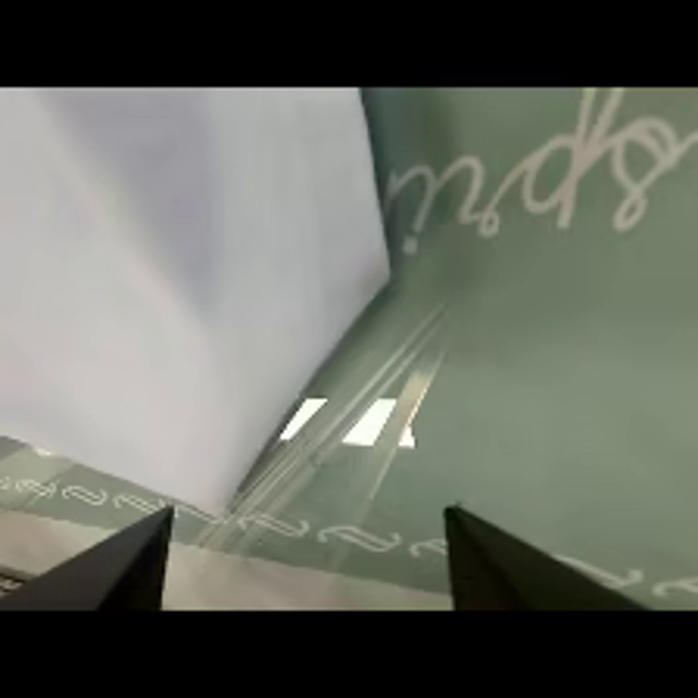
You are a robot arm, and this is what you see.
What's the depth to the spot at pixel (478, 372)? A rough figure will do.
It's roughly 0.19 m from the lens.
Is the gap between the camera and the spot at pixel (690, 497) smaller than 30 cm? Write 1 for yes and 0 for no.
1
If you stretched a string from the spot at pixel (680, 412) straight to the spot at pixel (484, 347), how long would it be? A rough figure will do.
~0.05 m
